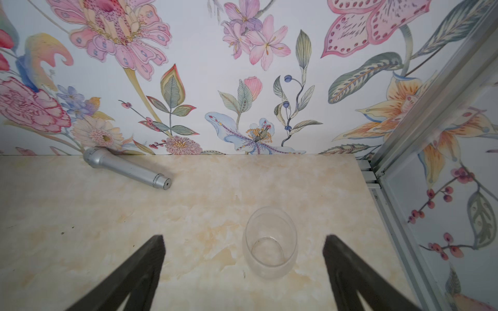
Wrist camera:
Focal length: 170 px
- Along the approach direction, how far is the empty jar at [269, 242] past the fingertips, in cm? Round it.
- ~15 cm.
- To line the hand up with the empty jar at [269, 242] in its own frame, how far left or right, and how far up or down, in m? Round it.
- Right: 0.04 m, then down: 0.19 m.
